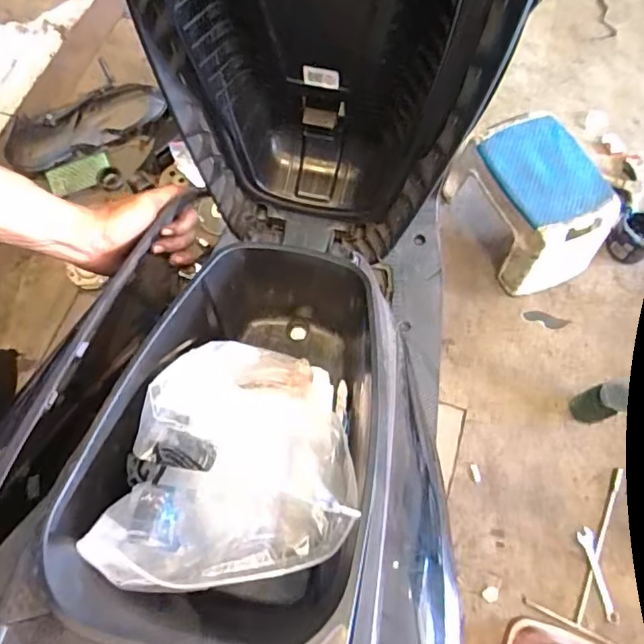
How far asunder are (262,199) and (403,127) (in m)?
0.171

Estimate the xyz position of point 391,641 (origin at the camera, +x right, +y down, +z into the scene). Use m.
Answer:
(0.045, 0.204, 0.334)

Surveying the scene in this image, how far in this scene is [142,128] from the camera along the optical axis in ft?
4.567

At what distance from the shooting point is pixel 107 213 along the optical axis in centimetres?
50.3

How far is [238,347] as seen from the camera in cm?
48.7

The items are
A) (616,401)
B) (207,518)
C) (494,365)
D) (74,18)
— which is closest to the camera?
(207,518)

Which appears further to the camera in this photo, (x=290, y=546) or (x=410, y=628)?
(x=290, y=546)

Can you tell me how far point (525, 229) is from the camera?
1086 millimetres

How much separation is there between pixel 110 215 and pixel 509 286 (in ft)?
3.128

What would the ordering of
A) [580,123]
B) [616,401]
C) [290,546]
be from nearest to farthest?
[290,546] < [616,401] < [580,123]

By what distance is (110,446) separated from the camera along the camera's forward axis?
52.3cm

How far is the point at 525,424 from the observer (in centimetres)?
111.4

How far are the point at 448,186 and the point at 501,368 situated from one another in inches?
18.12

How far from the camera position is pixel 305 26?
0.403 meters

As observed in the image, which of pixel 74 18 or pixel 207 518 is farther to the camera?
pixel 74 18

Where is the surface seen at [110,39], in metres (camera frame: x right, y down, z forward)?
(-0.667, -0.891, 1.653)

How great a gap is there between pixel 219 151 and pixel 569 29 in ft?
4.660

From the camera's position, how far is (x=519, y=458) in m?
1.091

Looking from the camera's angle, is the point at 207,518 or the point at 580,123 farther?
the point at 580,123

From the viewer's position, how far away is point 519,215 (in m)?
1.091

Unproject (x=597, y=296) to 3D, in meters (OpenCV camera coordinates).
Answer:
(0.644, -0.060, 1.224)

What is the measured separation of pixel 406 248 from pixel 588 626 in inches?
31.17

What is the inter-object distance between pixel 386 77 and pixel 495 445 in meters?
0.873
